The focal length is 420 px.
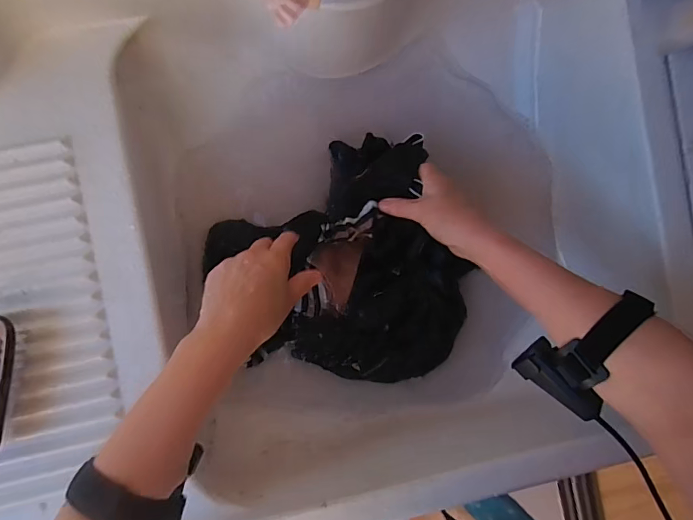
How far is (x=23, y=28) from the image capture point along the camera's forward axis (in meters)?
0.387

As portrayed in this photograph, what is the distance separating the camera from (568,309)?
34.7 cm

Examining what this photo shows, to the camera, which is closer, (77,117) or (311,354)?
(77,117)

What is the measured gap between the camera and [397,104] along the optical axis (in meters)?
0.549

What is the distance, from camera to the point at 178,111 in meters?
0.491

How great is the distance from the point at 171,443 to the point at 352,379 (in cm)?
27.8

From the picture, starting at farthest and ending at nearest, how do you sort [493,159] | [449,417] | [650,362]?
[493,159] → [449,417] → [650,362]

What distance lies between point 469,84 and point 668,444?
1.447ft

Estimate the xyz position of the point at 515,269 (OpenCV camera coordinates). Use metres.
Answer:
(0.153, 0.008, 0.386)

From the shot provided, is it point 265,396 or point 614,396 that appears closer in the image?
point 614,396

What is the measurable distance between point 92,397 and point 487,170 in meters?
0.540

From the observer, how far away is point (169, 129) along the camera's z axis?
1.606 feet

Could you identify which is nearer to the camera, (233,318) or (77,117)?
(233,318)

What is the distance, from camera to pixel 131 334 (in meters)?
0.407

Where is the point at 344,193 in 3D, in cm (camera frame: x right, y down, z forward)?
(-0.3, -8.3, 52.6)

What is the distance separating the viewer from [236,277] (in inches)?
13.43

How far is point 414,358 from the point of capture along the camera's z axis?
512 millimetres

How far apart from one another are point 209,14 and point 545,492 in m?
1.514

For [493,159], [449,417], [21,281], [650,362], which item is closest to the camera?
[650,362]

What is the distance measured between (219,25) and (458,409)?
0.516m

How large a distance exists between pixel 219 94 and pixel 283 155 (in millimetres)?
104

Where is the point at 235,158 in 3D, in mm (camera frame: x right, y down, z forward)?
(-140, -127, 528)

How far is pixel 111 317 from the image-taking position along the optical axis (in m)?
0.405
